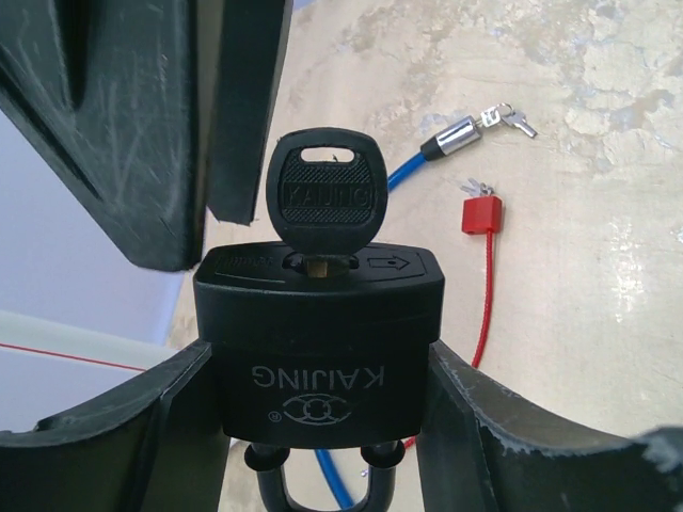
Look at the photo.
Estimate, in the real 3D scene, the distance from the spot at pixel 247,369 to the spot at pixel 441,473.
Around 48 millimetres
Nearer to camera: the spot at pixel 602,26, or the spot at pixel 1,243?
The spot at pixel 602,26
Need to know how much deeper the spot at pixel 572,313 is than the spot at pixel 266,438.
Around 239 millimetres
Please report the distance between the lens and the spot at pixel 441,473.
Around 96 millimetres
